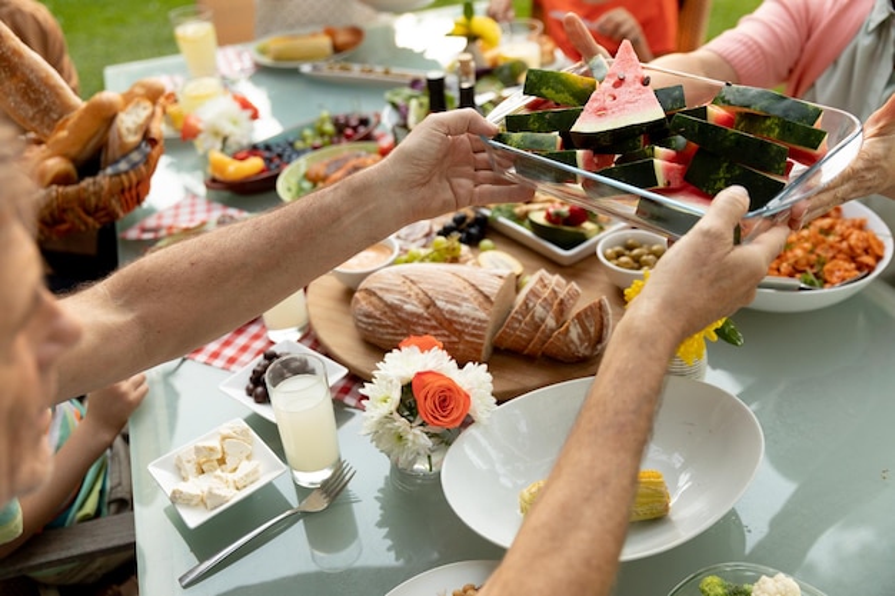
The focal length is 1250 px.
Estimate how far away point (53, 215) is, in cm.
155.1
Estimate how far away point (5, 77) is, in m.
1.581
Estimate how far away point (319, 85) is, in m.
2.103
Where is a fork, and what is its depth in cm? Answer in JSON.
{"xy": [303, 506], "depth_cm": 116.8}
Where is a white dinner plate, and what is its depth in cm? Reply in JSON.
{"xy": [676, 448], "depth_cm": 116.1}
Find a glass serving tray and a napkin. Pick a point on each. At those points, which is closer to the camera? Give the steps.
Glass serving tray: pixel (669, 203), depth ≈ 102.0 cm
Napkin: pixel (256, 346), depth ≈ 140.4 cm
Depths: 102.0 < 140.4
Closer: glass serving tray
